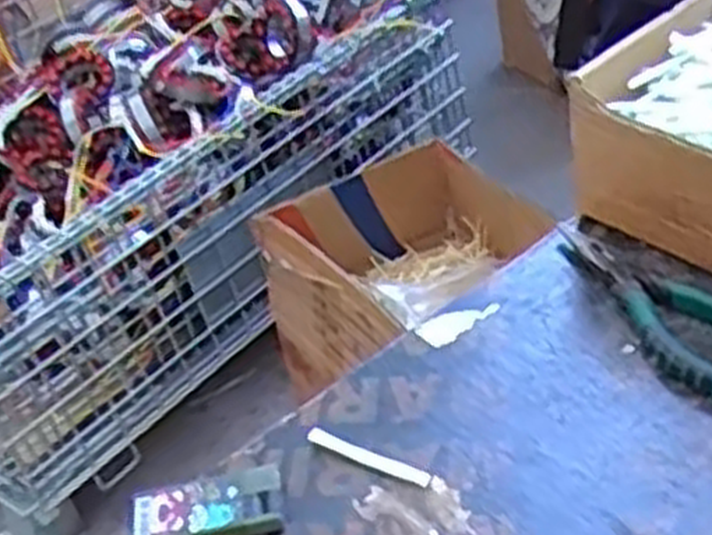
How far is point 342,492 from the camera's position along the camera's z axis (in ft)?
1.592

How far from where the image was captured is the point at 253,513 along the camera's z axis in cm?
47.5

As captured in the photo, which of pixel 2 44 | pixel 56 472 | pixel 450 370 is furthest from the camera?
pixel 2 44

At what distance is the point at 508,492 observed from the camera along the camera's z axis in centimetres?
47.1

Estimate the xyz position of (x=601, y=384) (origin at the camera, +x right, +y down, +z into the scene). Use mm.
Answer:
(124, 59, 512)

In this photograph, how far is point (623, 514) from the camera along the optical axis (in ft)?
1.466

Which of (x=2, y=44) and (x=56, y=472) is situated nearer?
(x=56, y=472)

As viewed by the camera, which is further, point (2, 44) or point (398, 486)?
point (2, 44)

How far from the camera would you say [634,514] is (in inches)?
17.55

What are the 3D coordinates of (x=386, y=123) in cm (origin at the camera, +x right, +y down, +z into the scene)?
(4.3, -18.9, 140.0)

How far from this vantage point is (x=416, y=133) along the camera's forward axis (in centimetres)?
144.4

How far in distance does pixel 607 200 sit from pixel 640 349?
0.105m

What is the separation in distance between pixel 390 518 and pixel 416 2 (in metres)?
1.003

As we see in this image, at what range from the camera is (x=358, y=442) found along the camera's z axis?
1.662 ft

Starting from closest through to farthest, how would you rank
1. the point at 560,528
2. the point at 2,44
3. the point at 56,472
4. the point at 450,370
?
the point at 560,528 < the point at 450,370 < the point at 56,472 < the point at 2,44

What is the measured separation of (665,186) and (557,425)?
5.77 inches

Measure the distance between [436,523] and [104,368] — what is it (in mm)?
782

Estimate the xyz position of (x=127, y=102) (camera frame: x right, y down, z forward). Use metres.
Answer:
(-0.253, -0.183, 1.226)

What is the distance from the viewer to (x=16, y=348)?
1.082 meters

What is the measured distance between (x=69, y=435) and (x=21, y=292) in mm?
173

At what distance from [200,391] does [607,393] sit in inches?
32.58

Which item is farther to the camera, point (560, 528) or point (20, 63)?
point (20, 63)

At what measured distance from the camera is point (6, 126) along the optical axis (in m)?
1.373
